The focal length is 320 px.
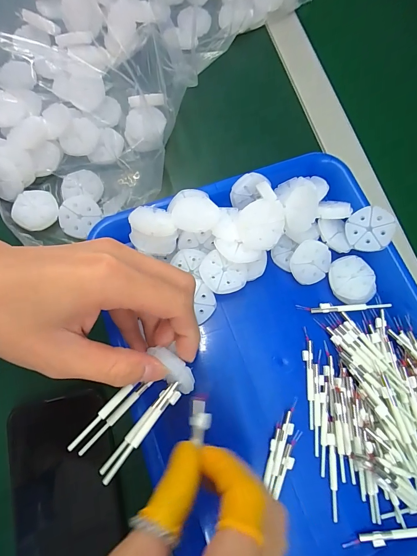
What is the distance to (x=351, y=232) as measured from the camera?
28.3 cm

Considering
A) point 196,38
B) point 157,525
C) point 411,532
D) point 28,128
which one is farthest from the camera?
point 196,38

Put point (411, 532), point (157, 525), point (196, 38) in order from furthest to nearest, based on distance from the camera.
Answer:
point (196, 38)
point (411, 532)
point (157, 525)

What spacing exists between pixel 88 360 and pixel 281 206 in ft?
0.603

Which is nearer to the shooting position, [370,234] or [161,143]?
[370,234]

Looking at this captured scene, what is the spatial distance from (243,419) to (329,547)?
10.6cm

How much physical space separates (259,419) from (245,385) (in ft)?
0.090

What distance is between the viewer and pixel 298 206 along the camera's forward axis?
0.873 ft

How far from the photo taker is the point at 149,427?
0.606 feet

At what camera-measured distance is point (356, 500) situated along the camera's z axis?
9.40 inches

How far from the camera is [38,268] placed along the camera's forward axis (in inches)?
6.44

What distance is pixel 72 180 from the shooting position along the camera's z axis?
300 mm

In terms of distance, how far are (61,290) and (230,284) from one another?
0.135 m

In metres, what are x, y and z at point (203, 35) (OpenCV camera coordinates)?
(-0.006, -0.278, 0.367)

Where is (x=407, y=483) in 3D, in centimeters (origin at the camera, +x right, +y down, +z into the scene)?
(14.4, 14.8, 23.0)

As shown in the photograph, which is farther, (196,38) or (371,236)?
(196,38)

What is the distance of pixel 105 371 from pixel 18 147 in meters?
0.234

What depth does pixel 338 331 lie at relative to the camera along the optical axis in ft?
0.897

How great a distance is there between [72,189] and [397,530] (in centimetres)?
38.5

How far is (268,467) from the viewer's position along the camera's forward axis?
0.239m

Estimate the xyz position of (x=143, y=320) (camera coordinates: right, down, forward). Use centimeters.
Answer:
(-4.4, 2.9, 21.5)

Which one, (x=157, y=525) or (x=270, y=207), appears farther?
(x=270, y=207)

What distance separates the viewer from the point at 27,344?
16.5cm
